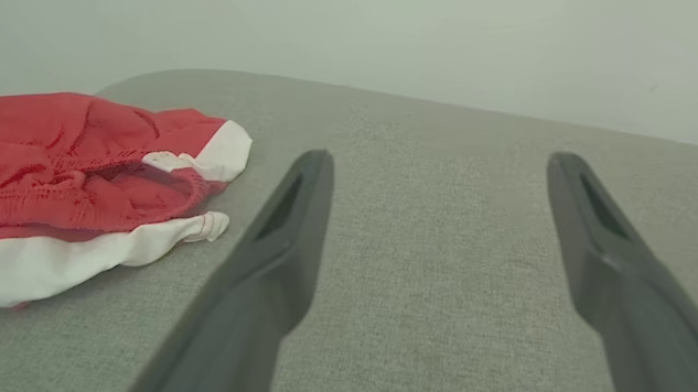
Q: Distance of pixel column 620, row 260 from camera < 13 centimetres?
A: yep
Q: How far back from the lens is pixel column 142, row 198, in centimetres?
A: 31.3 centimetres
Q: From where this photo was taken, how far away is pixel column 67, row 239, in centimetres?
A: 28.2 centimetres
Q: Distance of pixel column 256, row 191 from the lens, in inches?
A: 13.6 inches
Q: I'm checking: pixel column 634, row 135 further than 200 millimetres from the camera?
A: yep
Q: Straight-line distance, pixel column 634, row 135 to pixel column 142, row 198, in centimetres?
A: 40.6 centimetres
